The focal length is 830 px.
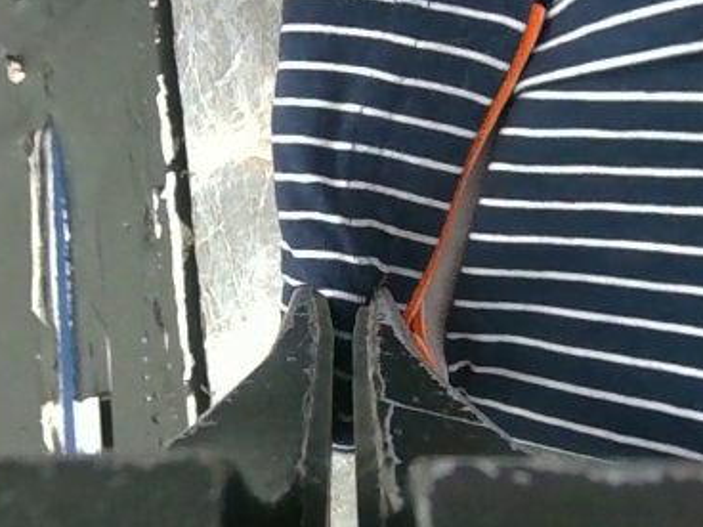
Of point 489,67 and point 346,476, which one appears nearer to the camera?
point 346,476

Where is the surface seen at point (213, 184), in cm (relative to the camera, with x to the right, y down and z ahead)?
(-3.9, -2.3, 23.2)

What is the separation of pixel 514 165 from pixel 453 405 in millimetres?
76

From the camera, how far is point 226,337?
0.221m

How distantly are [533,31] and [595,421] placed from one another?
0.072 metres

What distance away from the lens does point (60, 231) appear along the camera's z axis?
0.920ft

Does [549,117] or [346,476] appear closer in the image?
[346,476]

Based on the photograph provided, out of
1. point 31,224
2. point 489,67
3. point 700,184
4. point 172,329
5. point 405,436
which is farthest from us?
point 31,224

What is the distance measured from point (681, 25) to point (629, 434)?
0.069 metres

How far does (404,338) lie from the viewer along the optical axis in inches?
4.62

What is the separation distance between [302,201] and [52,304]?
14.6 centimetres

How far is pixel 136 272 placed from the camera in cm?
25.3

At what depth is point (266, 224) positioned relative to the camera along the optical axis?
0.705 ft

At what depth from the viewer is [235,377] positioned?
21.8cm

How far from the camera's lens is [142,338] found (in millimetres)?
247

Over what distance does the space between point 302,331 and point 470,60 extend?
0.225 feet

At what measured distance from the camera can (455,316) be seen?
0.539ft

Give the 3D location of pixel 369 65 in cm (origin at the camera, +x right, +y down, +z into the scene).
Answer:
(0.4, -3.9, 16.0)

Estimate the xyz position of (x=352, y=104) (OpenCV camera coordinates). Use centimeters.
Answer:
(0.0, -3.2, 16.2)

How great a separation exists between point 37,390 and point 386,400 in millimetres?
215

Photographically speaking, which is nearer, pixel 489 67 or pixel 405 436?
pixel 405 436

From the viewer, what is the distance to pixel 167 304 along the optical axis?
239 mm

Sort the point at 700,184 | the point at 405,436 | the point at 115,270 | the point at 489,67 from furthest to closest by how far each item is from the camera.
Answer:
the point at 115,270, the point at 489,67, the point at 700,184, the point at 405,436
